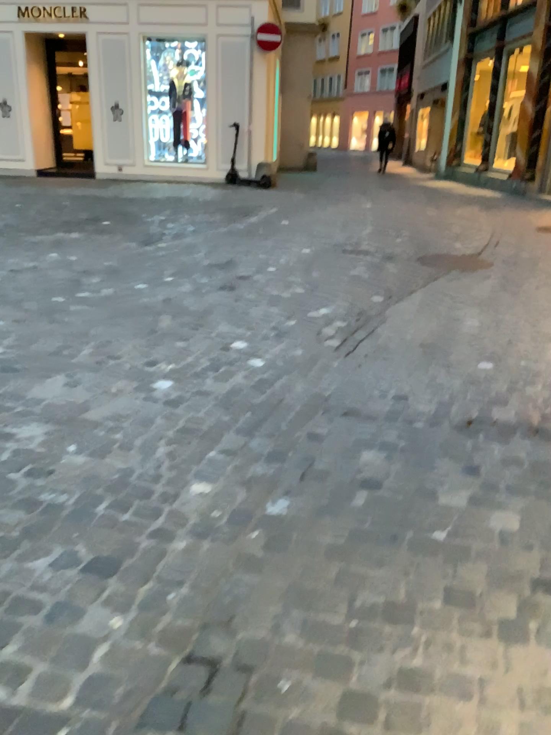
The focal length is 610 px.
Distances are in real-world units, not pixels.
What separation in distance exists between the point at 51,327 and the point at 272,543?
2529mm

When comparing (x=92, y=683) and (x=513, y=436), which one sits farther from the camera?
(x=513, y=436)

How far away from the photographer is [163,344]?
3.59 m

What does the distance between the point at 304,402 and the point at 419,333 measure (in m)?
1.29

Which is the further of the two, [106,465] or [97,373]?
[97,373]

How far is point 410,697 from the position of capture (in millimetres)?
1377

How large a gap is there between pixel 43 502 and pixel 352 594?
3.59ft

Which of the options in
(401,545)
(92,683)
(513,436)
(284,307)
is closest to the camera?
(92,683)

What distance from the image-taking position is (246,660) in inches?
58.7

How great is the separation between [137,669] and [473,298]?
12.6ft

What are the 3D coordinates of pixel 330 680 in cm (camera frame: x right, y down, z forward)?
(13, 75, 143)

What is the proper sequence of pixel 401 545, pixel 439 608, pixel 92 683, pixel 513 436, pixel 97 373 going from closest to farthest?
pixel 92 683 → pixel 439 608 → pixel 401 545 → pixel 513 436 → pixel 97 373

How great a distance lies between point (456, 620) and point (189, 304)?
10.4ft

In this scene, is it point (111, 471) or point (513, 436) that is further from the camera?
point (513, 436)

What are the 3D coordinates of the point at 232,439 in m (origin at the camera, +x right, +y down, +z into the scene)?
(-0.18, 0.34, 2.57)

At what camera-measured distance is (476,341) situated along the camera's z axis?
3.69 metres

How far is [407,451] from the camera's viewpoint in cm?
246

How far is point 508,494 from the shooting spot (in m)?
2.14

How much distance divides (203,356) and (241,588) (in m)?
1.86

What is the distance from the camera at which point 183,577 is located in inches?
69.8

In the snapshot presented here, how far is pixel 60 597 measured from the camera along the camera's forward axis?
66.1 inches

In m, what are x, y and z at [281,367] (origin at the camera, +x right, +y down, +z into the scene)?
(0.04, 0.04, 3.33)

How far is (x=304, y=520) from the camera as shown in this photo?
6.66 ft
